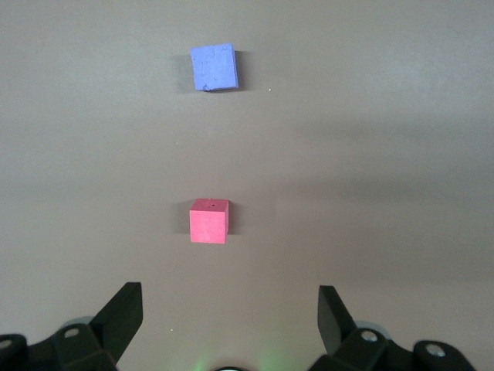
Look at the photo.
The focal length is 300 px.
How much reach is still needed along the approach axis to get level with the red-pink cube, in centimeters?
33.7 centimetres
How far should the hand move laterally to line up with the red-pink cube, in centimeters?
5.8 centimetres to the left
